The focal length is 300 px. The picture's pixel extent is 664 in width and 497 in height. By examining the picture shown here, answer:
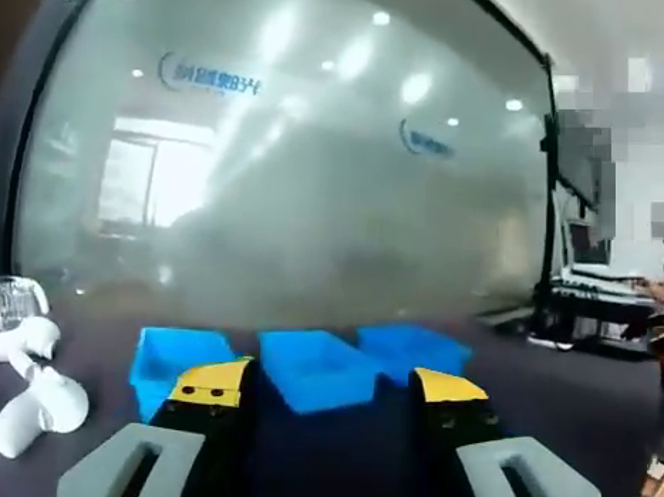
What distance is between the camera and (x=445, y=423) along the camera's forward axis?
0.068m

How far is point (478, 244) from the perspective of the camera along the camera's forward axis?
99.4 cm

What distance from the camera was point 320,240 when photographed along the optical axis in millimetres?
705

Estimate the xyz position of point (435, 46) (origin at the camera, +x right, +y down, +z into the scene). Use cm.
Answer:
(36.4, -71.0, 84.3)

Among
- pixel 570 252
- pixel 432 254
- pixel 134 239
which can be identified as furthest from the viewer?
pixel 570 252

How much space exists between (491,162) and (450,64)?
1.324 feet

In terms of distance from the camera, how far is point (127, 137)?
483mm

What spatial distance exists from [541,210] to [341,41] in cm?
123.7

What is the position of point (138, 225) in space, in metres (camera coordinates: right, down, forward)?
(-0.388, -0.043, 0.516)

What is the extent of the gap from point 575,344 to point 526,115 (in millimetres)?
1183

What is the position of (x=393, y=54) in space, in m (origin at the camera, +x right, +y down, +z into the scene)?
(0.182, -0.581, 0.760)

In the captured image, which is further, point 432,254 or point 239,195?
point 432,254

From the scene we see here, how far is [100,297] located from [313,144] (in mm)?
589

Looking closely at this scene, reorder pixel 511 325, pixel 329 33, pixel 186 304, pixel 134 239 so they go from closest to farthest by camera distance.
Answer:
pixel 134 239
pixel 186 304
pixel 329 33
pixel 511 325

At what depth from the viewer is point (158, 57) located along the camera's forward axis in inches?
19.03

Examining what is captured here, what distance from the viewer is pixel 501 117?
1.050 meters

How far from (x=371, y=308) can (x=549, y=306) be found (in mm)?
494

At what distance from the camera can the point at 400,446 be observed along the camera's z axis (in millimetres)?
254

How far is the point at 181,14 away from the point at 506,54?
1.441m

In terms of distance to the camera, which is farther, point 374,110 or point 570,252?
point 570,252

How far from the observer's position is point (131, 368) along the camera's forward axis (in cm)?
32.1

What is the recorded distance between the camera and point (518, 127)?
1125 mm

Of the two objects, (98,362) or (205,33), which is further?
(205,33)
